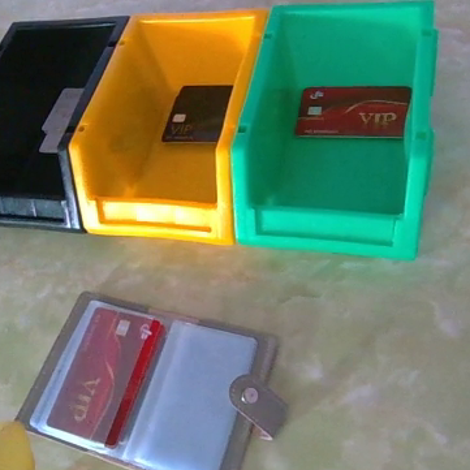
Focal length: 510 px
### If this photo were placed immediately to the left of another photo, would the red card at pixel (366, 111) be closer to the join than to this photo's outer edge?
Yes

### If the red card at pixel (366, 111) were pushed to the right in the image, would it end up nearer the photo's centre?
No

